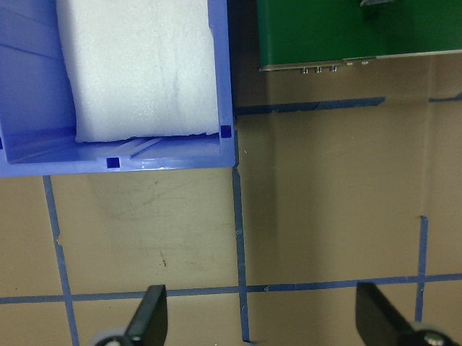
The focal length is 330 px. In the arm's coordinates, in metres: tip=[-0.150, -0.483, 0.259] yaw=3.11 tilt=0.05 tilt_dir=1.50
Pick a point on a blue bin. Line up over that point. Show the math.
Blue bin: pixel (39, 145)
Spot straight below the gripper: (244, 185)
Error right in the picture ≈ -0.199 m
Error up in the picture ≈ 0.062 m
Picture right, in the arm's axes = (cos(yaw), sin(yaw)) = (cos(3.11), sin(3.11)) = (-1.000, 0.032)
Picture up, in the arm's axes = (-sin(yaw), cos(yaw)) = (-0.032, -1.000)
Move = error right × picture right + error up × picture up = -0.199 × (-1.000, 0.032) + 0.062 × (-0.032, -1.000) = (0.197, -0.068) m
Goal = tip + move = (-0.150, -0.483) + (0.197, -0.068) = (0.047, -0.551) m
Distance to move = √(0.197² + (-0.068)²) = 0.208 m
Lined up before moving (within 0.02 m)? 0.208 ≥ 0.02, so no
